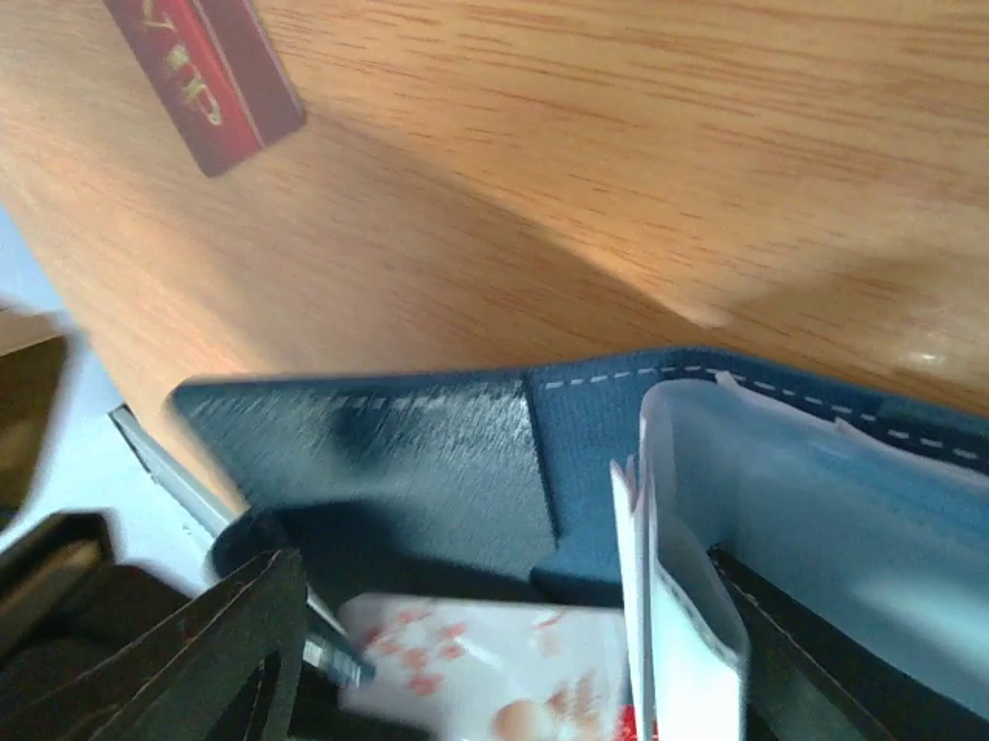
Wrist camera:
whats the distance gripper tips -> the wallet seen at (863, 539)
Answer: Roughly 5.2 centimetres
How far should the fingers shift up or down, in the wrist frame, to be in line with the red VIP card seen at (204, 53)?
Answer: Up 7.6 centimetres
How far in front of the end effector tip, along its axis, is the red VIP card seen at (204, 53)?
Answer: Roughly 6.2 centimetres
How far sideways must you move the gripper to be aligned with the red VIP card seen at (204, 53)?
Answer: Left 5.7 centimetres
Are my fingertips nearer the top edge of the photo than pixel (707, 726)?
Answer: Yes
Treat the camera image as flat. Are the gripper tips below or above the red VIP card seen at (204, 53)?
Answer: Below
